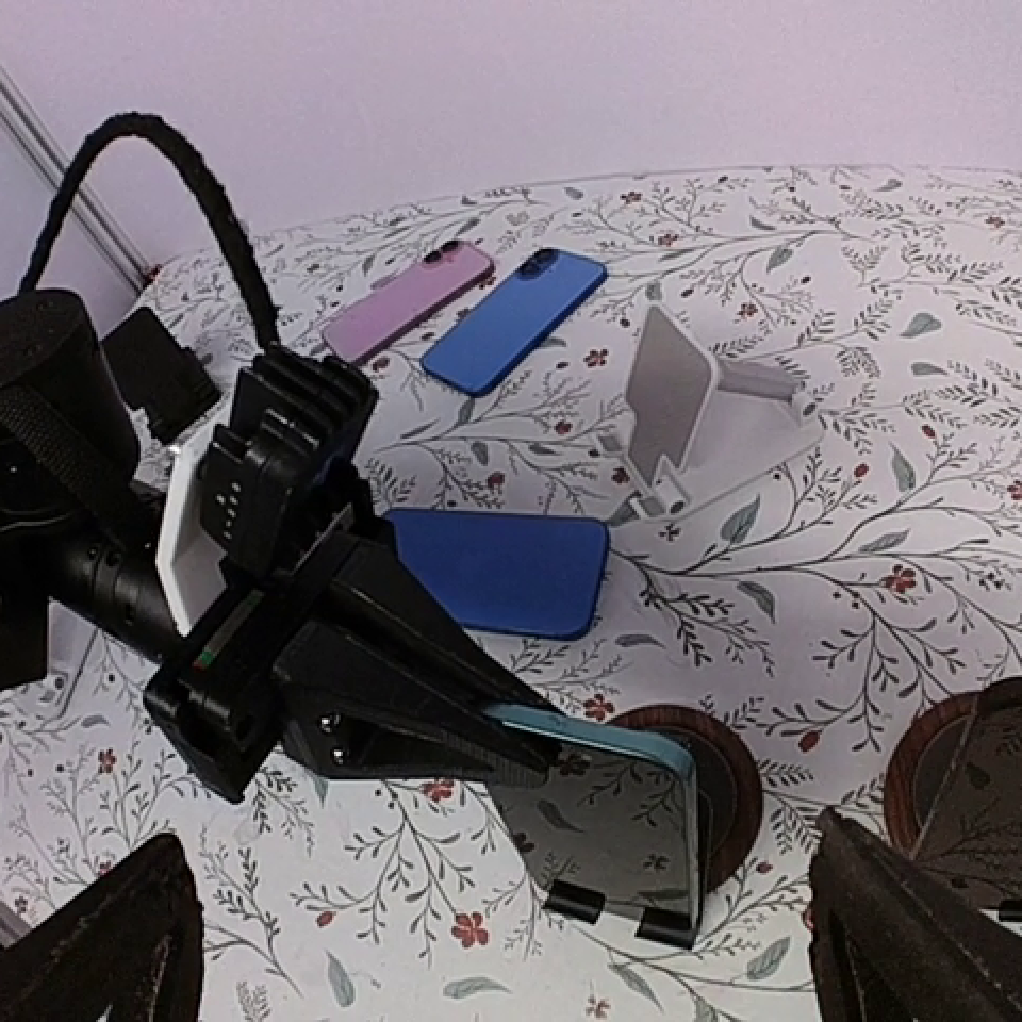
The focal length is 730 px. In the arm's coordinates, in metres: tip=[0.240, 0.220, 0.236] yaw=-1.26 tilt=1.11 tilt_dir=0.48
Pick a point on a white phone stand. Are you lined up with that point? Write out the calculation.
White phone stand: pixel (684, 431)
Where the gripper would land if lowered straight down: (677, 930)
Error right in the picture: about 0.038 m
Error up in the picture: about 0.219 m
Picture right, in the arm's axes = (cos(yaw), sin(yaw)) = (cos(-1.26), sin(-1.26)) = (0.306, -0.952)
Picture up, in the arm's axes = (-sin(yaw), cos(yaw)) = (0.952, 0.306)
Move = error right * picture right + error up * picture up = 0.038 * (0.306, -0.952) + 0.219 * (0.952, 0.306) = (0.220, 0.031) m
Goal = tip + move = (0.240, 0.220) + (0.220, 0.031) = (0.460, 0.251) m
Distance to move = sqrt(0.220^2 + 0.031^2) = 0.222 m
Lined up (within 0.02 m)? 0.222 >= 0.02, so no
